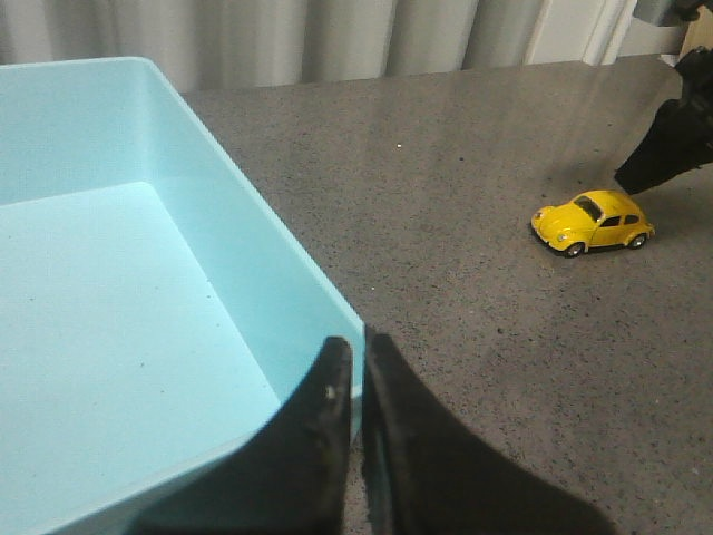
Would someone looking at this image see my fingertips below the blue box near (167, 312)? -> Yes.
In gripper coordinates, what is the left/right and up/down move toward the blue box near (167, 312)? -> To line the gripper up with the blue box near (167, 312) in its own frame, it should move 4.4 inches to the left and 3.3 inches down.
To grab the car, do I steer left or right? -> Relative to the gripper, the car is on the right.
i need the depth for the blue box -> In this image, the depth of the blue box is roughly 13.1 inches.
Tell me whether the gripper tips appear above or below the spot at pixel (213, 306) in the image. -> In the image, the gripper tips are below the spot at pixel (213, 306).
